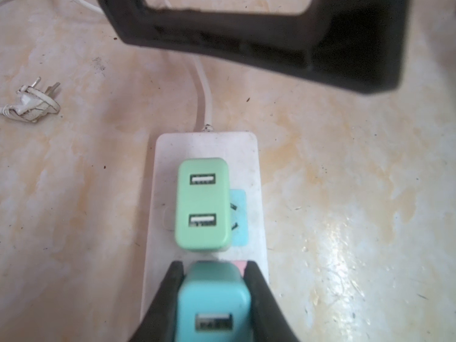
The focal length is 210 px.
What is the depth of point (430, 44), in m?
0.215
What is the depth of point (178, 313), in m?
0.070
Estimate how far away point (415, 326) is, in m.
0.137
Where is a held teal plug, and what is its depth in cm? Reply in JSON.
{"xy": [213, 302], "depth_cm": 7.0}
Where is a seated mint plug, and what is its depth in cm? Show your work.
Pixel: (202, 204)
Edge pixels: (176, 204), (230, 204)
Span in pixels = 230 − 176 = 54 px
Actual span ≈ 2.6 cm
Distance from the camera = focal length × actual span / span in pixels = 210 × 2.6 / 54 = 10.1 cm
